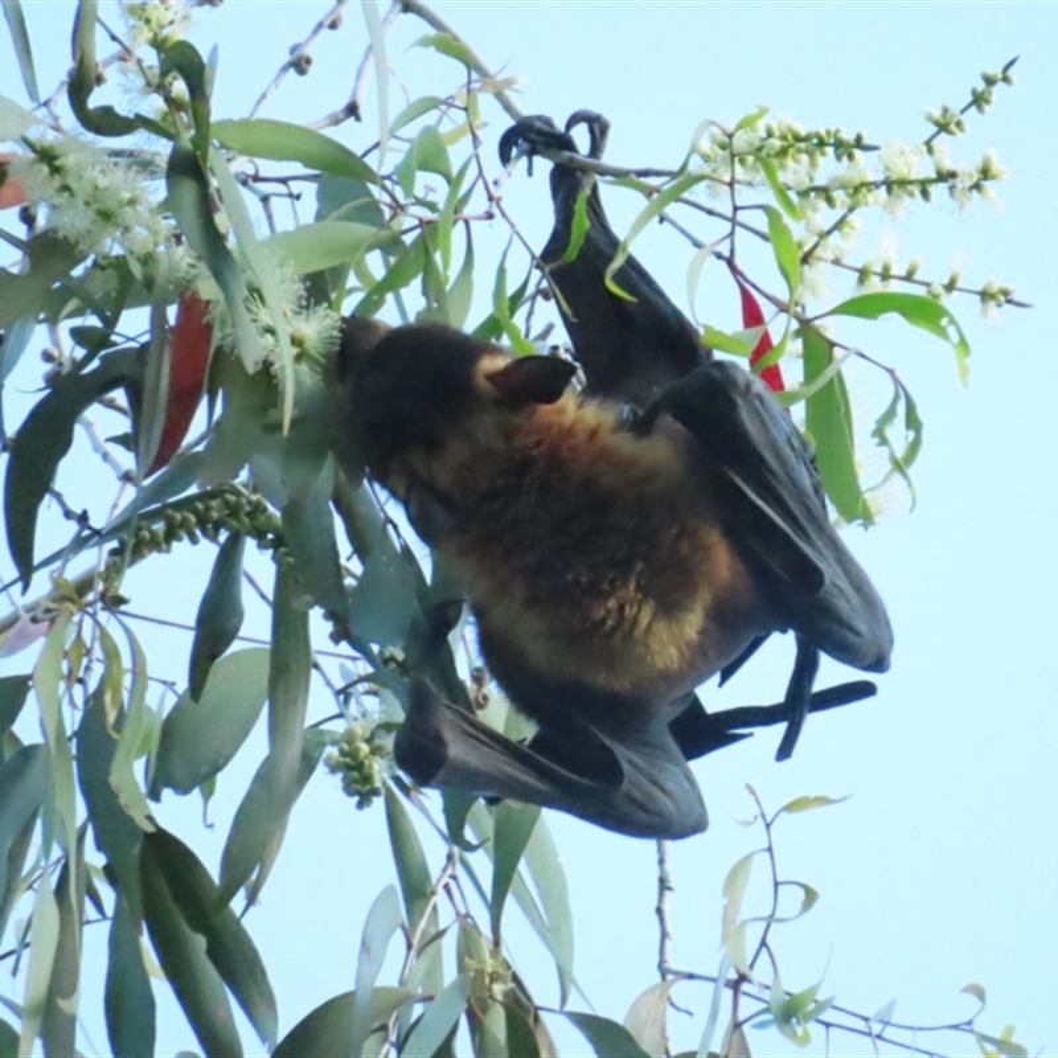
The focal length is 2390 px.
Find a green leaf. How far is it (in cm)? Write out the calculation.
Position in the image: (259, 275)
Opposite edges: (217, 151), (288, 429)
Span in the image = √((288 − 217)² + (429 − 151)²) = 287 px
Actual span ≈ 9.2 cm
Depth = focal length × actual span ÷ span in the image = 2390 × 9.2 ÷ 287 = 76.6 cm
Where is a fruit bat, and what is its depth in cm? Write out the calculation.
Position in the image: (603, 538)
Opposite edges: (503, 142), (704, 824)
Span in the image = √((704 − 503)² + (824 − 142)²) = 711 px
Actual span ≈ 27.1 cm
Depth = focal length × actual span ÷ span in the image = 2390 × 27.1 ÷ 711 = 91.1 cm
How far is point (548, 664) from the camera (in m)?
0.92
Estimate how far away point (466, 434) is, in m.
0.90
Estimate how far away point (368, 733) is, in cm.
90.8
